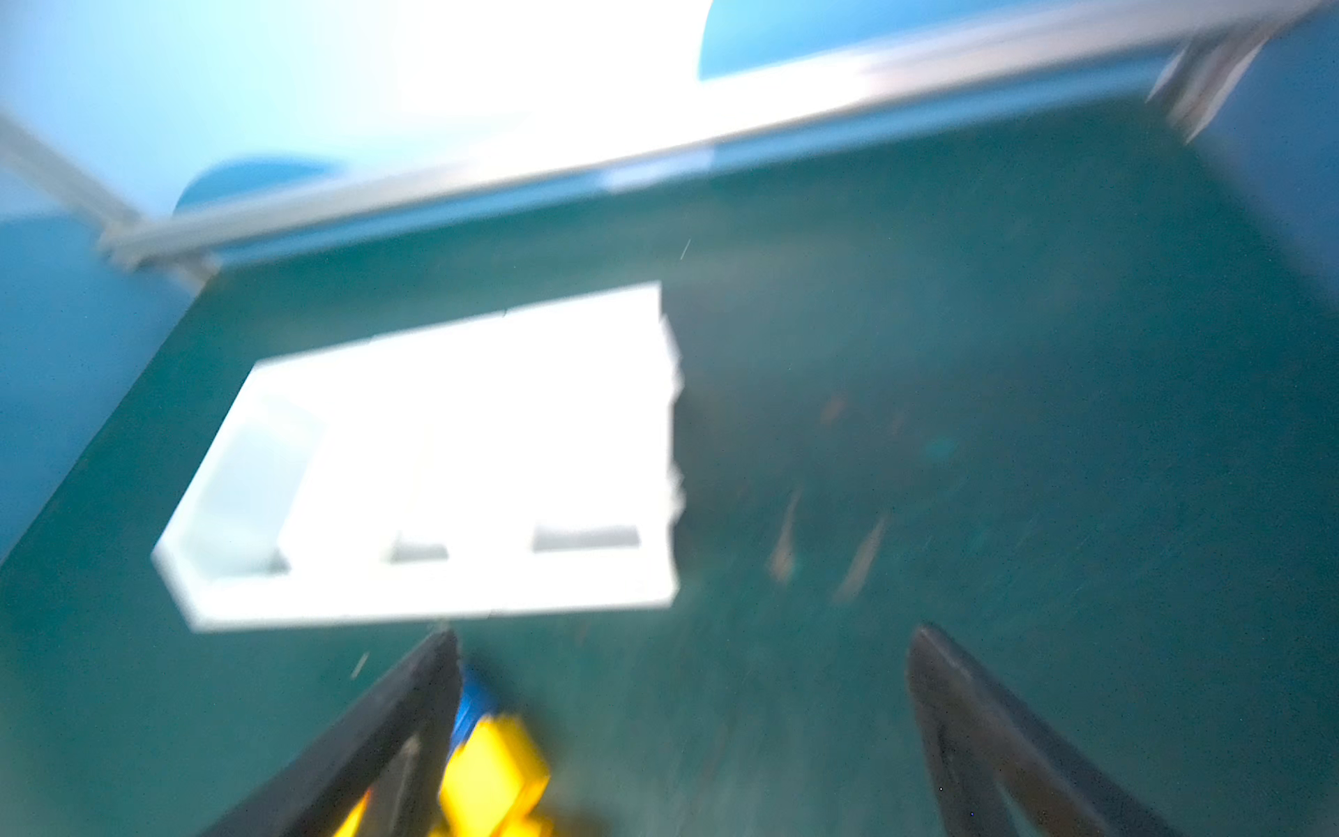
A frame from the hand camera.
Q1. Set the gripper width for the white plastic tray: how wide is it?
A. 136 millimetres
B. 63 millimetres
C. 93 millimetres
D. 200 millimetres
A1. D

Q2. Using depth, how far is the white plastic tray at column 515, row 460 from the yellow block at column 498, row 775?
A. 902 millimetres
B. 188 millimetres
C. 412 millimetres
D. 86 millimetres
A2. B

